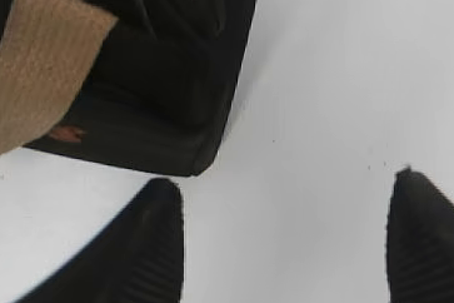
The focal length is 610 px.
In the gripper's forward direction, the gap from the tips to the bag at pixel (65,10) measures 6 centimetres.
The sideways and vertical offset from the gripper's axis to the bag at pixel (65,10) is 6 centimetres to the left and 3 centimetres up.
